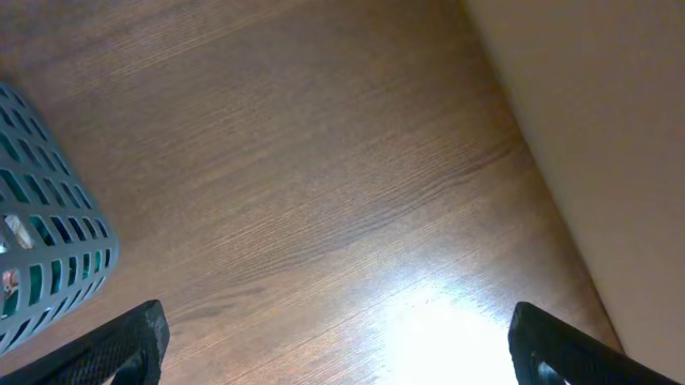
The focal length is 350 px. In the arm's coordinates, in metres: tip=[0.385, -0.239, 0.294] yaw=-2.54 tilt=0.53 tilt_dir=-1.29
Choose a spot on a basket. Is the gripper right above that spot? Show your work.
Basket: at (58, 235)
Going straight down, the gripper lands at: (292, 240)
Offset right in the image ≈ -0.172 m
Offset up in the image ≈ 0.013 m
Image right, in the arm's axes = (cos(yaw), sin(yaw)) = (cos(-2.54), sin(-2.54)) = (-0.824, -0.566)
Image up, in the arm's axes = (-sin(yaw), cos(yaw)) = (0.566, -0.824)
Move = offset right × image right + offset up × image up = -0.172 × (-0.824, -0.566) + 0.013 × (0.566, -0.824) = (0.149, 0.087) m
Target = tip + move = (0.385, -0.239) + (0.149, 0.087) = (0.534, -0.152) m
Length of the move = √(0.149² + 0.087²) = 0.173 m
Lined up (within 0.02 m)? 0.173 ≥ 0.02, so no
